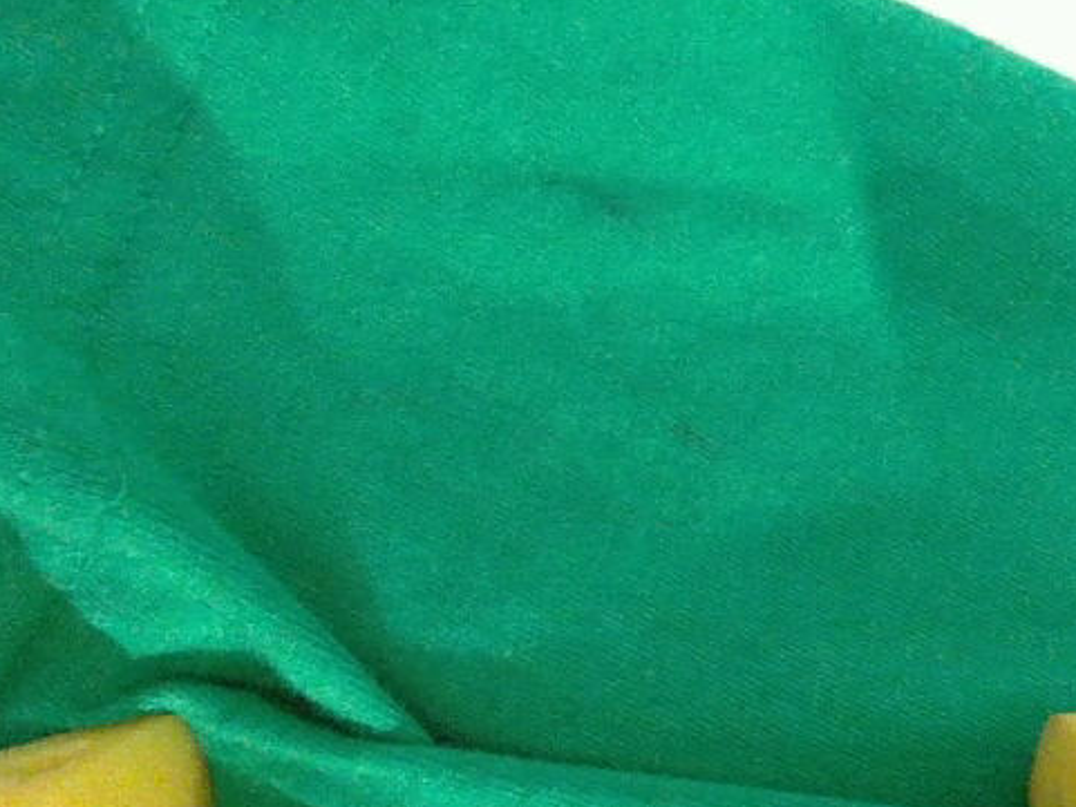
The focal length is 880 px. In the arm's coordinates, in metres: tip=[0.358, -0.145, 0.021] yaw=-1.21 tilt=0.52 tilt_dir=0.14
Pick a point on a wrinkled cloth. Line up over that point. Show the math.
Wrinkled cloth: pixel (643, 385)
Spot straight below the gripper: (614, 764)
Gap right in the picture ≈ 0.003 m
Gap up in the picture ≈ 0.040 m
Picture right, in the arm's axes = (cos(yaw), sin(yaw)) = (cos(-1.21), sin(-1.21)) = (0.353, -0.936)
Picture up, in the arm's axes = (-sin(yaw), cos(yaw)) = (0.936, 0.353)
Move = gap right × picture right + gap up × picture up = 0.003 × (0.353, -0.936) + 0.040 × (0.936, 0.353) = (0.038, 0.011) m
Goal = tip + move = (0.358, -0.145) + (0.038, 0.011) = (0.396, -0.134) m
Length of the move = √(0.038² + 0.011²) = 0.040 m
Already lined up (within 0.02 m)? 0.040 ≥ 0.02, so no
